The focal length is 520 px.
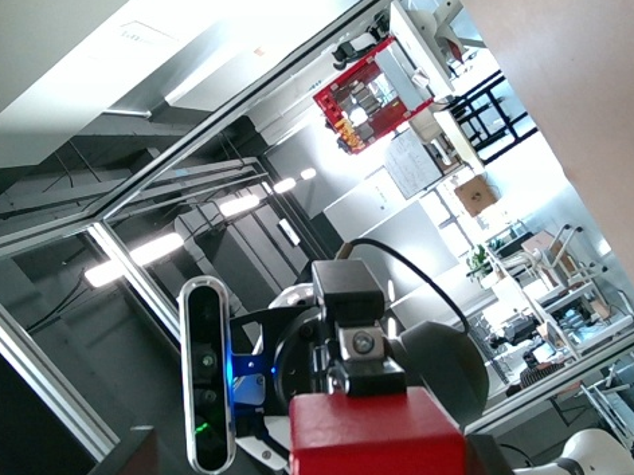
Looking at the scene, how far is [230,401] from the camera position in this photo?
1.065ft

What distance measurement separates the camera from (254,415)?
33.8 cm

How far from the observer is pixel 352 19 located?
56.85 inches

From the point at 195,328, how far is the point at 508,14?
0.97m

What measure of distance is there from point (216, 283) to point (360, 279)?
12.1cm

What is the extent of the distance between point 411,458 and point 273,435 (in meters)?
0.21

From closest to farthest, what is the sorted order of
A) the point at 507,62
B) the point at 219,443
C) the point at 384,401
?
the point at 384,401 → the point at 219,443 → the point at 507,62

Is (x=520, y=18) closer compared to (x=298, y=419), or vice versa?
(x=298, y=419)

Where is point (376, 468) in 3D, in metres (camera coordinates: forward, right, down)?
(0.140, 0.017, 0.064)

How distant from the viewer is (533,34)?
37.85 inches

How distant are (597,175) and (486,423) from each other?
105.3cm

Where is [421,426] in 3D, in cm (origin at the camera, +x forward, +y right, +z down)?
(14.8, 3.0, 5.5)

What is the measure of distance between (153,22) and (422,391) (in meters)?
2.96

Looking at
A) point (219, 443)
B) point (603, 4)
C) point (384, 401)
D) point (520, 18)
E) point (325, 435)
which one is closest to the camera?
point (325, 435)

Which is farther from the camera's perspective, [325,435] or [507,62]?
[507,62]

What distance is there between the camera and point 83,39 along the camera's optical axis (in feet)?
8.26

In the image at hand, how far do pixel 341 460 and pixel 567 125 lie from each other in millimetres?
1119

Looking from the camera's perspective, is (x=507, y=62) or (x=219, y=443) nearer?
(x=219, y=443)

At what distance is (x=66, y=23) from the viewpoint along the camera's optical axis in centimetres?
251.9

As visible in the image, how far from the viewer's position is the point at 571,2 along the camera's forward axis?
0.75 meters

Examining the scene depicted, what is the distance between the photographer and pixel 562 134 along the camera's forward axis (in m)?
1.16

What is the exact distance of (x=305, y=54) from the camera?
5.077ft

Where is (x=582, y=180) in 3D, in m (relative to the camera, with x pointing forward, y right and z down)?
(1.218, 0.642, -0.139)
